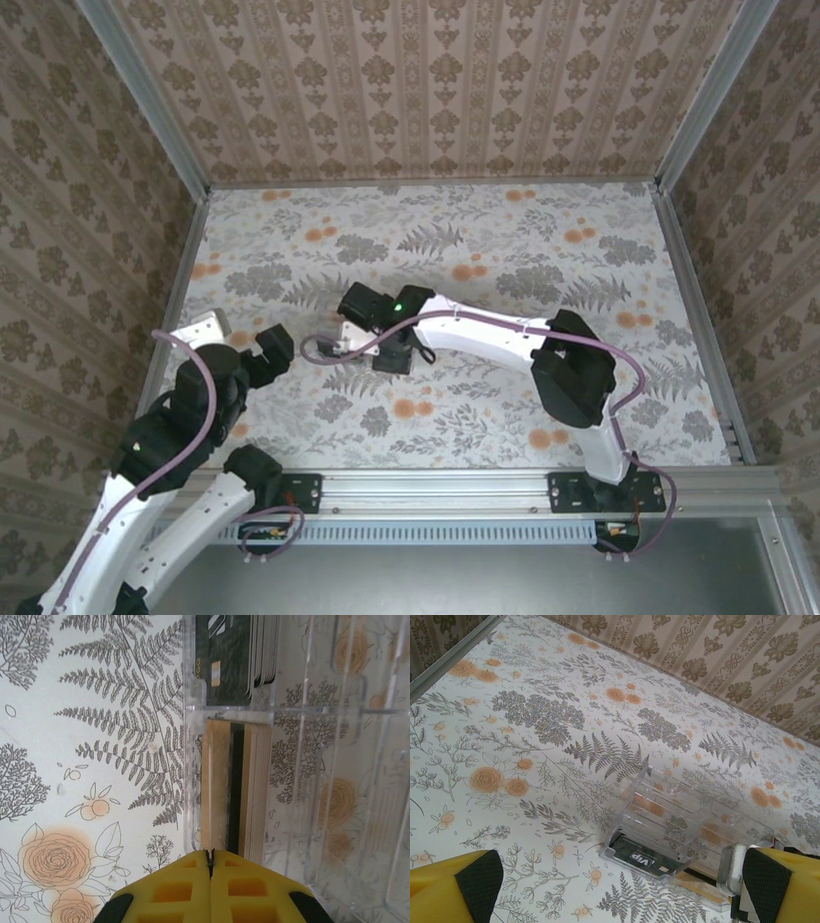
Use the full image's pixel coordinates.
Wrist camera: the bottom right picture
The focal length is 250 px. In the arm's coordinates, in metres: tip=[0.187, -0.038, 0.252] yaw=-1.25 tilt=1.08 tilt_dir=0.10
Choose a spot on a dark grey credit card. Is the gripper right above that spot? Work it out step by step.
Dark grey credit card: pixel (650, 859)
Where the gripper would land: (543, 910)
Error right in the picture: about 0.121 m
Error up in the picture: about 0.057 m
Picture right, in the arm's axes = (cos(yaw), sin(yaw)) = (cos(-1.25), sin(-1.25)) = (0.315, -0.949)
Picture up, in the arm's axes = (-sin(yaw), cos(yaw)) = (0.949, 0.315)
Move = error right * picture right + error up * picture up = 0.121 * (0.315, -0.949) + 0.057 * (0.949, 0.315) = (0.092, -0.097) m
Target = tip + move = (0.187, -0.038) + (0.092, -0.097) = (0.279, -0.135) m
Distance to move = sqrt(0.092^2 + (-0.097)^2) = 0.134 m
Lined up (within 0.02 m)? 0.134 >= 0.02, so no
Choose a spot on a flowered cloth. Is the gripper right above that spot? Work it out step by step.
Flowered cloth: pixel (538, 717)
Where the gripper would land: (543, 910)
Error right in the picture: about -0.051 m
Error up in the picture: about 0.282 m
Picture right, in the arm's axes = (cos(yaw), sin(yaw)) = (cos(-1.25), sin(-1.25)) = (0.315, -0.949)
Picture up, in the arm's axes = (-sin(yaw), cos(yaw)) = (0.949, 0.315)
Move = error right * picture right + error up * picture up = -0.051 * (0.315, -0.949) + 0.282 * (0.949, 0.315) = (0.252, 0.137) m
Target = tip + move = (0.187, -0.038) + (0.252, 0.137) = (0.439, 0.099) m
Distance to move = sqrt(0.252^2 + 0.137^2) = 0.287 m
Lined up (within 0.02 m)? 0.287 >= 0.02, so no
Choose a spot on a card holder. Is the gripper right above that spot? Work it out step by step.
Card holder: pixel (685, 814)
Where the gripper would land: (543, 910)
Error right in the picture: about 0.215 m
Error up in the picture: about 0.147 m
Picture right, in the arm's axes = (cos(yaw), sin(yaw)) = (cos(-1.25), sin(-1.25)) = (0.315, -0.949)
Picture up, in the arm's axes = (-sin(yaw), cos(yaw)) = (0.949, 0.315)
Move = error right * picture right + error up * picture up = 0.215 * (0.315, -0.949) + 0.147 * (0.949, 0.315) = (0.207, -0.158) m
Target = tip + move = (0.187, -0.038) + (0.207, -0.158) = (0.394, -0.196) m
Distance to move = sqrt(0.207^2 + (-0.158)^2) = 0.260 m
Lined up (within 0.02 m)? 0.260 >= 0.02, so no
